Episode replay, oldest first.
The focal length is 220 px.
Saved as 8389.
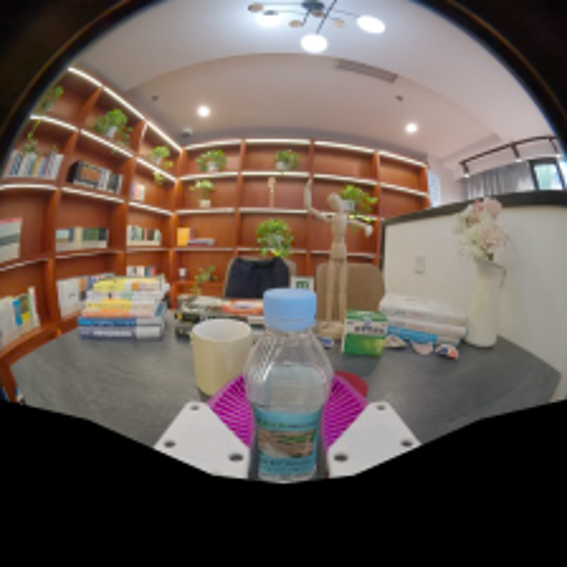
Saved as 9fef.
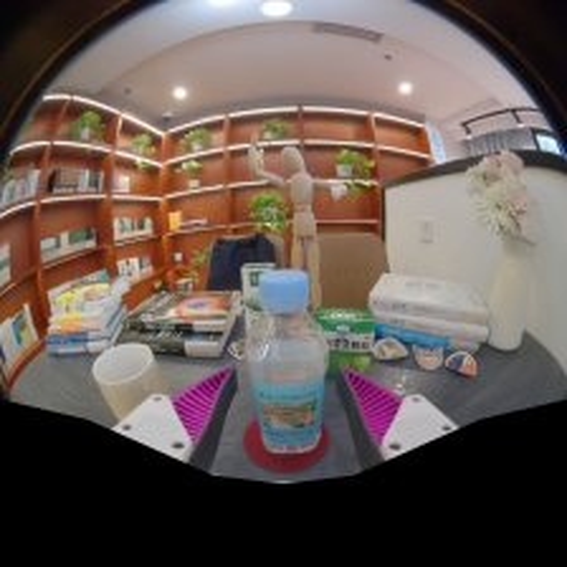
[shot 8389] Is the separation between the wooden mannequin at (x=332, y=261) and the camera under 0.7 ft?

no

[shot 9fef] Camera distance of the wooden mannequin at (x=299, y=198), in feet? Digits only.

1.0

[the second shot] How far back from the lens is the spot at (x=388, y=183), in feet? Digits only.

3.4

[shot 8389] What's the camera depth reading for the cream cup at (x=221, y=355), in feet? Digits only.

0.8

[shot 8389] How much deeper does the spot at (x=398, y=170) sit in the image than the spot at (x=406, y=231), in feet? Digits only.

4.0

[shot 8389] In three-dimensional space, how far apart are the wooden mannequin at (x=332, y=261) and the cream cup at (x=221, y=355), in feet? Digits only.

1.1

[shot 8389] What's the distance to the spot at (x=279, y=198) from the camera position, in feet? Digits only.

7.7

